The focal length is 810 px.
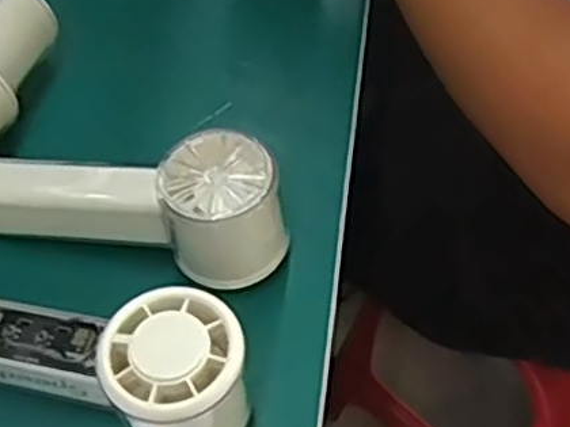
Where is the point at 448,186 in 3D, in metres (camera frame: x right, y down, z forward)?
(0.123, -0.020, 0.614)

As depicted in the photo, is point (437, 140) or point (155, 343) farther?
point (437, 140)

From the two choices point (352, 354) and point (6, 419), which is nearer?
point (6, 419)

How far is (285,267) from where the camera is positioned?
1.350ft

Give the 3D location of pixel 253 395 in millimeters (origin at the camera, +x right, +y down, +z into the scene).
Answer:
(-15, 83, 370)

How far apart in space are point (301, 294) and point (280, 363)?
0.039 meters

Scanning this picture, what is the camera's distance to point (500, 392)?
43.55 inches

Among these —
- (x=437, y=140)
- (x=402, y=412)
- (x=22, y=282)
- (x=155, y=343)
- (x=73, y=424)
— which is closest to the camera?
(x=155, y=343)

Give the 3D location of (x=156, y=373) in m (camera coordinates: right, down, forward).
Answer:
(-0.049, 0.061, 0.311)

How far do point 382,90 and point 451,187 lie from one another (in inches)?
3.54

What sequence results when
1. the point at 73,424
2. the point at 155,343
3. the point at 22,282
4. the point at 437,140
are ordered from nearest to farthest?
the point at 155,343 → the point at 73,424 → the point at 22,282 → the point at 437,140

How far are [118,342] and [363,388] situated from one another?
723mm

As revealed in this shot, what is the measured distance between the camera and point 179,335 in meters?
0.321

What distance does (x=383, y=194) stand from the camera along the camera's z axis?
25.33 inches

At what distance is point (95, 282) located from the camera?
15.87 inches

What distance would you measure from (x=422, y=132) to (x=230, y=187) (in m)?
0.269

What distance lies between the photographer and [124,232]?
1.285 ft

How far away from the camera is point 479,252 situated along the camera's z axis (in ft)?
2.059

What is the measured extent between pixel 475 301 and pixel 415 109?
166mm

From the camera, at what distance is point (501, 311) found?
0.642 m

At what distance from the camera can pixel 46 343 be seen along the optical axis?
338 mm

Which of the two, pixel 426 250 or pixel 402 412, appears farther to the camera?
pixel 402 412

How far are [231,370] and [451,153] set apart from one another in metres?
0.335
